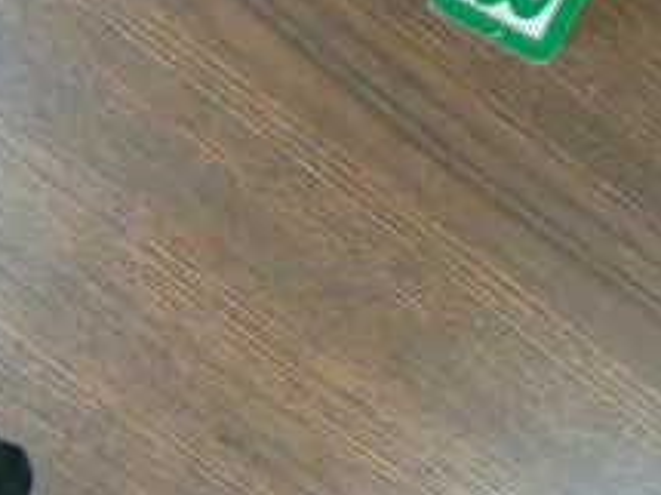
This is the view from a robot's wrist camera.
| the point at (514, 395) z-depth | 0.268 m |
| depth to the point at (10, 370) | 0.291 m |
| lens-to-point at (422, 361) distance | 0.270 m |
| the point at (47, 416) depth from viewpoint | 0.294 m |
